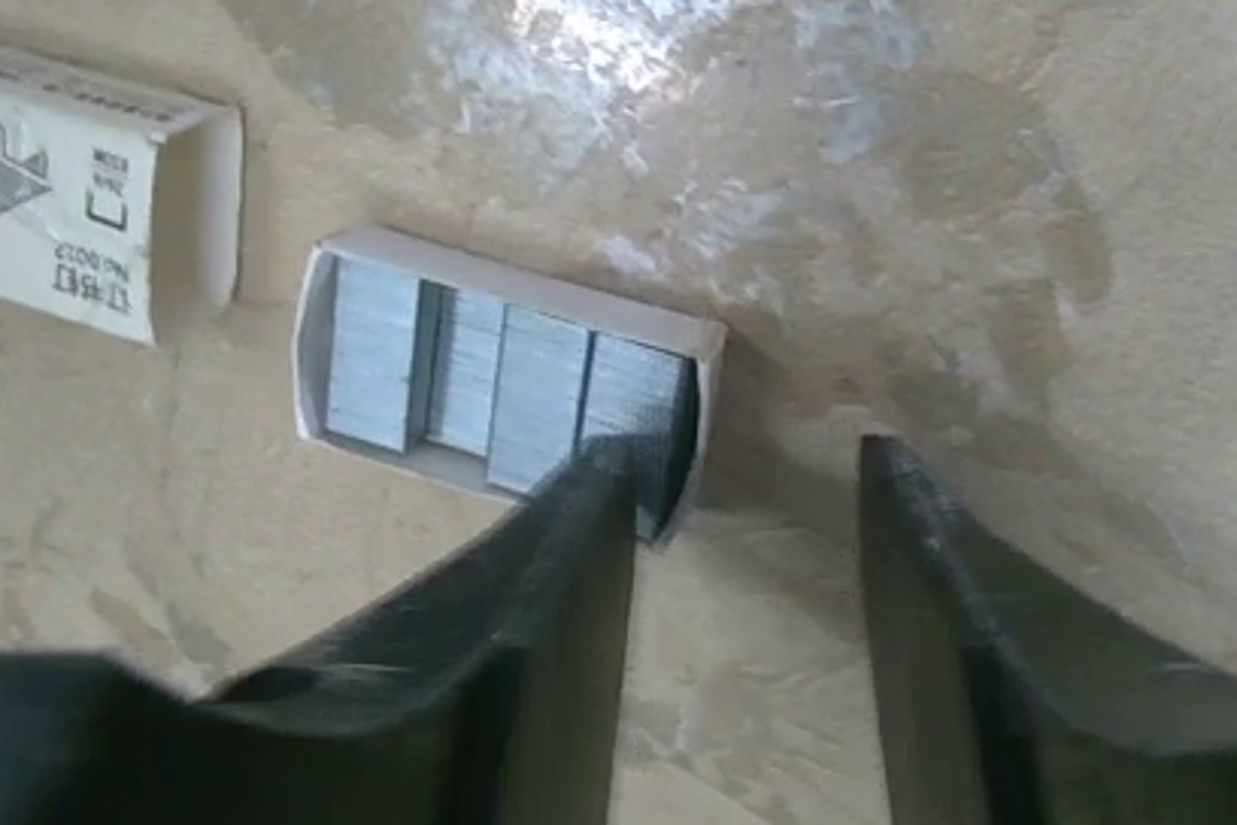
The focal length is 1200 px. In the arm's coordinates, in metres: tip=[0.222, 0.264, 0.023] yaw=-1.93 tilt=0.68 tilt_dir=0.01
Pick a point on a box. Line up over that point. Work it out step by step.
Box: pixel (62, 192)
Going straight down, the gripper lands at: (772, 430)
Gap right in the image ≈ -0.094 m
Gap up in the image ≈ 0.031 m
Image right, in the arm's axes = (cos(yaw), sin(yaw)) = (cos(-1.93), sin(-1.93)) = (-0.352, -0.936)
Image up, in the arm's axes = (-sin(yaw), cos(yaw)) = (0.936, -0.352)
Move = gap right × image right + gap up × image up = -0.094 × (-0.352, -0.936) + 0.031 × (0.936, -0.352) = (0.062, 0.077) m
Target = tip + move = (0.222, 0.264) + (0.062, 0.077) = (0.284, 0.341) m
Distance to move = √(0.062² + 0.077²) = 0.099 m
Lined up to begin with (within 0.02 m)? 0.099 ≥ 0.02, so no
